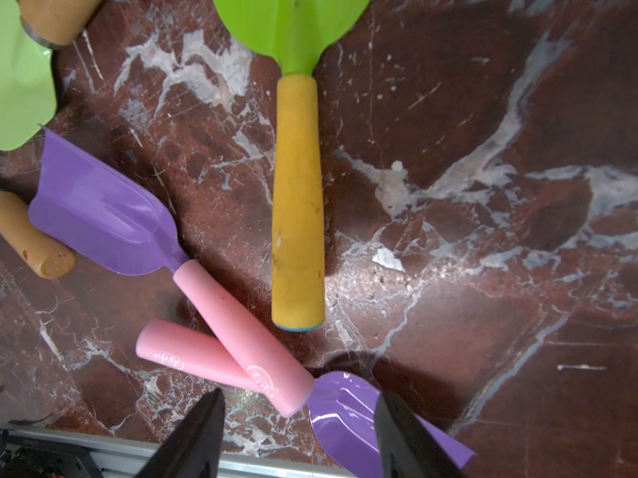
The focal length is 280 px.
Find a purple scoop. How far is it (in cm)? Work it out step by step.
Pixel: (90, 206)
Opposite edges: (40, 177), (182, 263)
Span in the image = √((182 − 40)² + (263 − 177)²) = 166 px
Real span ≈ 9.8 cm
Distance from the camera = focal length × real span ÷ span in the image = 280 × 9.8 ÷ 166 = 16.5 cm
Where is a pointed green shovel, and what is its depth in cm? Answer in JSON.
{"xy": [286, 29], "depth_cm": 11.5}
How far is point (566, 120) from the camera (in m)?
0.104
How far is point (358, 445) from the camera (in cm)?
17.6
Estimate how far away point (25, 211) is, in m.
0.188
